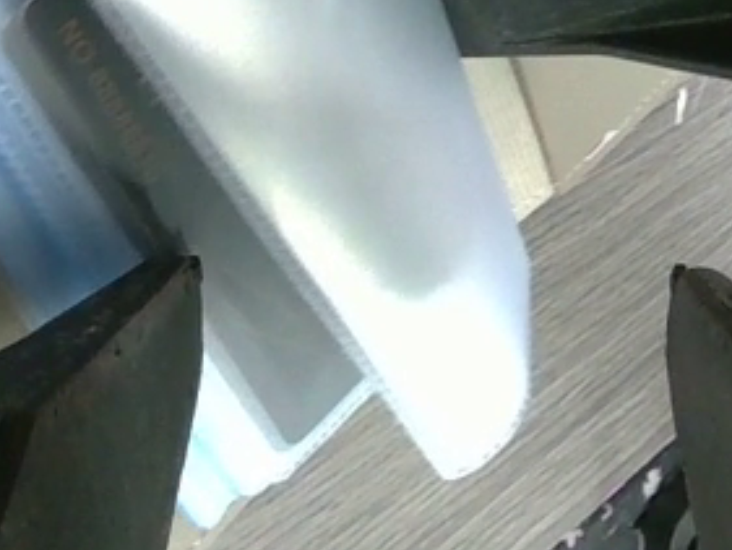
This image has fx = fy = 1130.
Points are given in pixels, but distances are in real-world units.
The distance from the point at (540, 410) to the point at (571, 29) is 4 inches.
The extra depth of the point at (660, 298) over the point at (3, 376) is 7 inches.
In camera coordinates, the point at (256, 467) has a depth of 7 inches.
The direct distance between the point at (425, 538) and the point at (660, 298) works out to 3 inches.
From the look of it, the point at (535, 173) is 8 inches from the camera.
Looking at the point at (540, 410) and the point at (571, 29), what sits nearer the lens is the point at (571, 29).
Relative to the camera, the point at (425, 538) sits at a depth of 9 inches.
